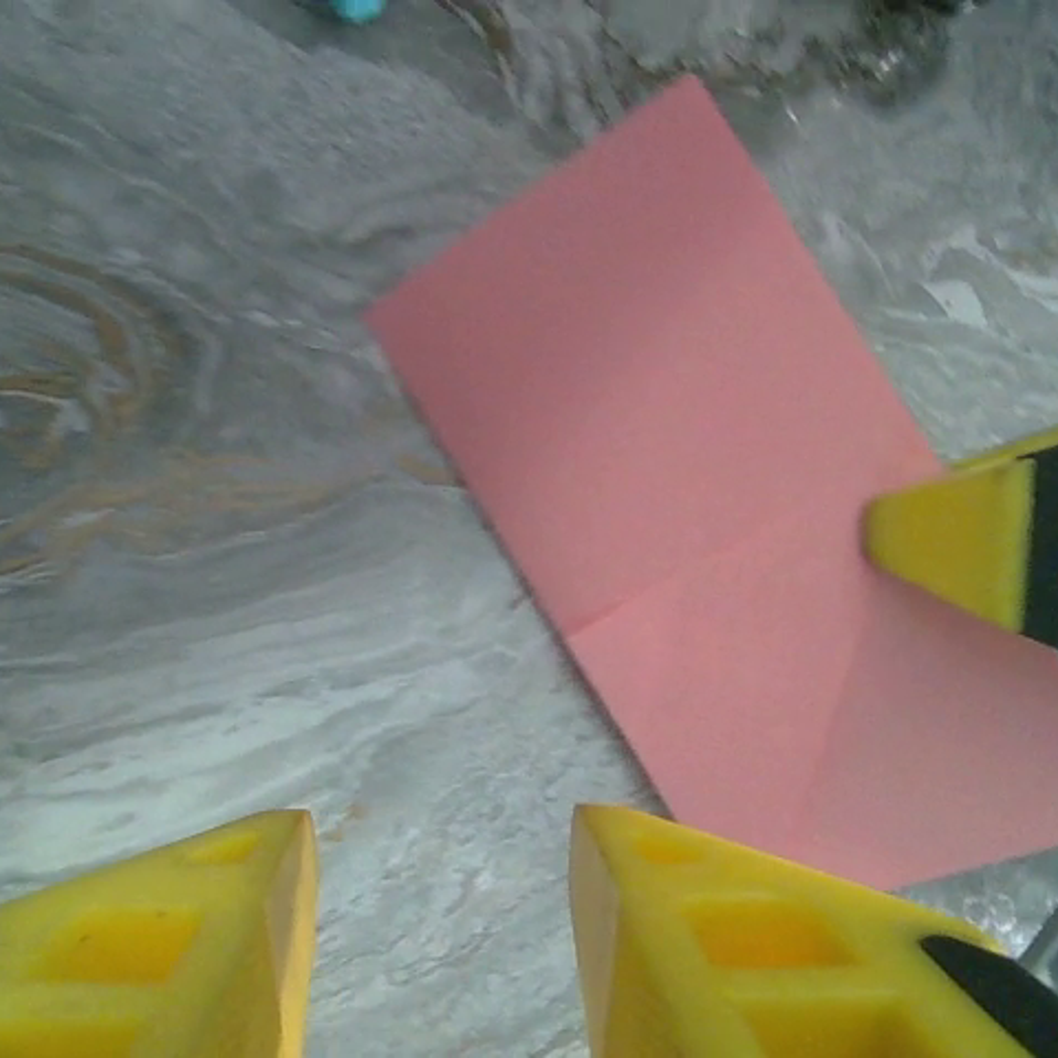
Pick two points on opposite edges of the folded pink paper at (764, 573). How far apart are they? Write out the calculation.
Actual size: about 20.4 cm
Opposite edges: (524, 192), (952, 871)
Apparent size = sqrt((952 - 524)^2 + (871 - 192)^2) = 803 px
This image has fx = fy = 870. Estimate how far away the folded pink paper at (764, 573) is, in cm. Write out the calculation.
Depth = focal length * actual size / apparent size = 870 * 20.4 / 803 = 22.1 cm
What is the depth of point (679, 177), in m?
0.209
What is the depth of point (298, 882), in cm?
8.3
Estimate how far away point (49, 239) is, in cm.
19.8
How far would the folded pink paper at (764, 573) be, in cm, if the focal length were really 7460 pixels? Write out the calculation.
Depth = focal length * actual size / apparent size = 7460 * 20.4 / 803 = 189.5 cm
